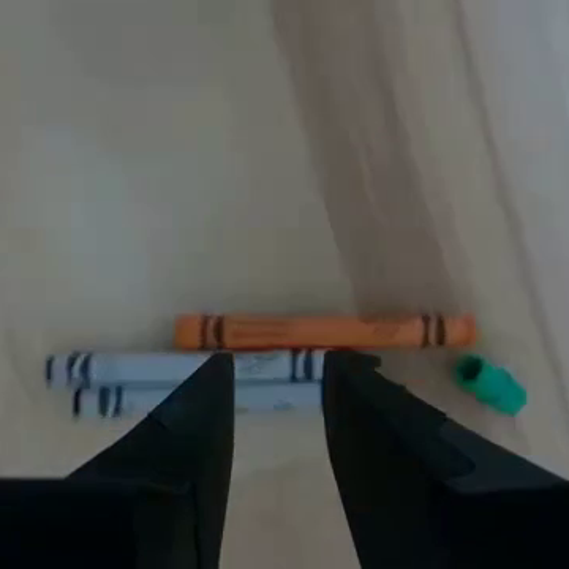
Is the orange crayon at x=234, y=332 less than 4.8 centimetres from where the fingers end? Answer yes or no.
yes
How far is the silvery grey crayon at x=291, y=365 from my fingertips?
3.3 centimetres
